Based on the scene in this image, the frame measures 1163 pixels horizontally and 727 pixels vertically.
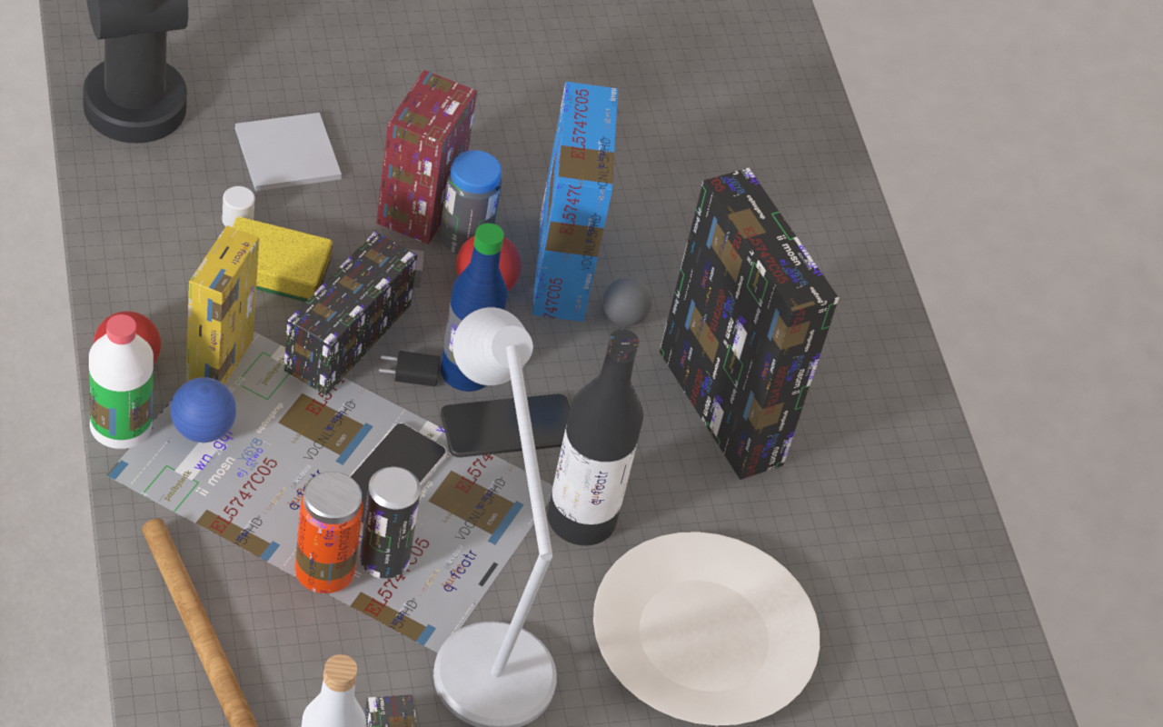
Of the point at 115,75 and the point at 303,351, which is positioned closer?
the point at 303,351

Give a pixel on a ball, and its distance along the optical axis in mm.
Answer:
(203,410), 2714 mm

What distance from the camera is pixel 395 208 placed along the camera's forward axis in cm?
297.0

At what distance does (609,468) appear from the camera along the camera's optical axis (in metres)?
2.645

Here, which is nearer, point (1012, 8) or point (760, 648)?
point (760, 648)

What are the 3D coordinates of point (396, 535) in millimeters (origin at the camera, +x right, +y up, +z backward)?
(-190, -177, -2623)

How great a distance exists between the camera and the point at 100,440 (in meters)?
2.744

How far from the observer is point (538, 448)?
2821 millimetres

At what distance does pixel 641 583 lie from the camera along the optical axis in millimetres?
2717

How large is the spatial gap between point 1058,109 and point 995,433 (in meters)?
0.768

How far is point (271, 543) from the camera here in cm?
269.5

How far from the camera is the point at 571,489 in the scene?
8.813 feet

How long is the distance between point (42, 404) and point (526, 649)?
4.532 ft

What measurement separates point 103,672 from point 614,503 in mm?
1089

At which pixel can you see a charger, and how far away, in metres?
[414,368], 2.845 metres

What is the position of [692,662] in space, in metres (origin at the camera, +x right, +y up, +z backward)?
(0.116, -0.312, -2.670)

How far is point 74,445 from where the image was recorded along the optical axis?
373.8 centimetres

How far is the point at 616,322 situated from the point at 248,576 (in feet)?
1.781

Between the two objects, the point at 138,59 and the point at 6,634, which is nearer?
the point at 138,59
